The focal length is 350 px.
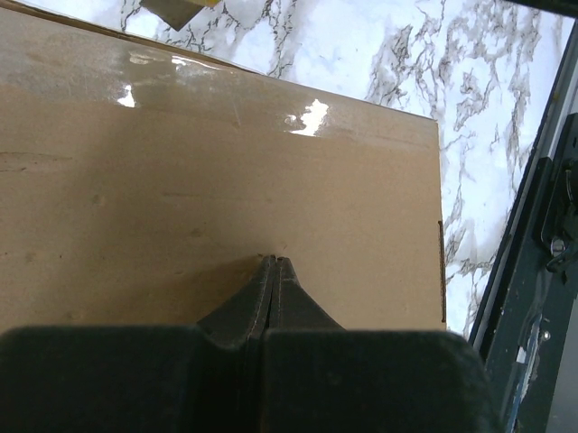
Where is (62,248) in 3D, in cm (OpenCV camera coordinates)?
(-7.6, 0.9, 11.7)

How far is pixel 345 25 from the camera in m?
0.27

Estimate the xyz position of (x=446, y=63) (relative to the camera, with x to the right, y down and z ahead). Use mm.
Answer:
(145, -148, 329)

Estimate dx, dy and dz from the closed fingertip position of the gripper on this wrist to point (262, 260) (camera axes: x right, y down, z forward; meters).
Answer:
(-0.006, -0.002, 0.000)

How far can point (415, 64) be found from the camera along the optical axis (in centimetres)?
30.6

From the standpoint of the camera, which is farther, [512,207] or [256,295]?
[512,207]

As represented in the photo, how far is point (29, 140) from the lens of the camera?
0.371ft

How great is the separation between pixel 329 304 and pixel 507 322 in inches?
11.10

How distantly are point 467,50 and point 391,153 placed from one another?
23.9 cm

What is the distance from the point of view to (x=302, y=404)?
2.9 cm

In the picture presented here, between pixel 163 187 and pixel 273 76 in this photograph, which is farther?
pixel 273 76

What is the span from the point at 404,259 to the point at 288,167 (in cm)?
8.3

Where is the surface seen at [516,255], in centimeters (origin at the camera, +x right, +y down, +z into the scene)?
(23.7, 3.7, 36.9)

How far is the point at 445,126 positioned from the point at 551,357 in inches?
11.19

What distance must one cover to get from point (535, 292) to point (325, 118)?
350 millimetres

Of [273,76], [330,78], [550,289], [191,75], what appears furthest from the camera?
[550,289]

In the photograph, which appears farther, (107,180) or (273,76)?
(273,76)

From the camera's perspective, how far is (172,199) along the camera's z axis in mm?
135

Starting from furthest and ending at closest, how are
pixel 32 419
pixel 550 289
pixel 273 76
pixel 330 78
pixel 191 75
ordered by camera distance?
pixel 550 289 → pixel 330 78 → pixel 273 76 → pixel 191 75 → pixel 32 419

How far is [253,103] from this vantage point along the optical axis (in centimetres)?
15.4

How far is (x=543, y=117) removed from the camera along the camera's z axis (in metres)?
0.42

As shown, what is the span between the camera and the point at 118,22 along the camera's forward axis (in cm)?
18.6

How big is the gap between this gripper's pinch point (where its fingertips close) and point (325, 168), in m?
0.05

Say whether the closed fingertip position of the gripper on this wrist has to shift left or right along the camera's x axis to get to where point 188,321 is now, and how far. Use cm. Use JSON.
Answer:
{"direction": "left", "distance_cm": 3.4}

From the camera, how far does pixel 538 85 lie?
417 mm

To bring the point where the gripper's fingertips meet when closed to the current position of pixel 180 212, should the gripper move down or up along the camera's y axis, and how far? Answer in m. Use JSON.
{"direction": "up", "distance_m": 0.022}

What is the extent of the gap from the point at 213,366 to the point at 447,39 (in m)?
0.38
